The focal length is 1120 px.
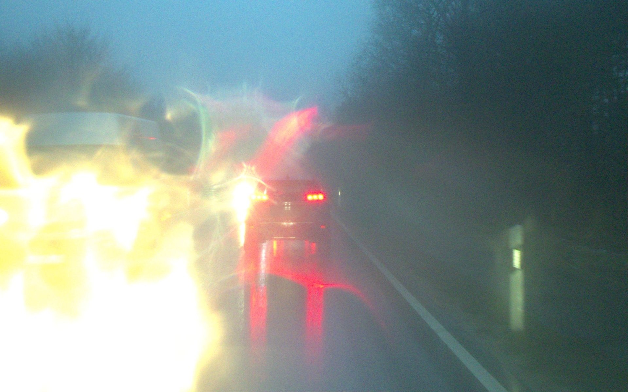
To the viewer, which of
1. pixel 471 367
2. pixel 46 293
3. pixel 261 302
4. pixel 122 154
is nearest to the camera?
pixel 471 367

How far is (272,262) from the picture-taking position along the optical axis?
70.2ft

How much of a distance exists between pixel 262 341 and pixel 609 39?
849 inches

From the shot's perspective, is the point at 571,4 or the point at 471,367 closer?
the point at 471,367

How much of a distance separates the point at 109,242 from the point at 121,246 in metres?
0.21

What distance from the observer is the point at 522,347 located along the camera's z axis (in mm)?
10882

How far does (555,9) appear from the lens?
41.6m

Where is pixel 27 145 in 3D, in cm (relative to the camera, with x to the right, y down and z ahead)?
(-471, -77, 1855)

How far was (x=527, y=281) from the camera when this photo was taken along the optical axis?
1117 cm

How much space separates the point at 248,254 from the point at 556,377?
1263 centimetres

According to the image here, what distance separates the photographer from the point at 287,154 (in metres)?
21.3

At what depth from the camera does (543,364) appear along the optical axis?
9723mm

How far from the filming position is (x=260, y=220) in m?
21.3

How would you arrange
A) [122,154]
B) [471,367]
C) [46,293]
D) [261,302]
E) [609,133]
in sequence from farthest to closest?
[609,133] > [261,302] > [122,154] > [46,293] > [471,367]

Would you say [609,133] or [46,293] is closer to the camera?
[46,293]

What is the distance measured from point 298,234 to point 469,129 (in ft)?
136

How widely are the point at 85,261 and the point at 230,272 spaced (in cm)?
459

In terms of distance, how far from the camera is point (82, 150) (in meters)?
18.4

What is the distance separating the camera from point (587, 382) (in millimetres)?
8533

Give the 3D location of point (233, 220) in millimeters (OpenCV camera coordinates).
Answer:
(-1505, 548, 21447)

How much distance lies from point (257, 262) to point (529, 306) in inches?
421

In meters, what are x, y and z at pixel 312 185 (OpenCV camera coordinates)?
(0.01, -0.12, 21.36)
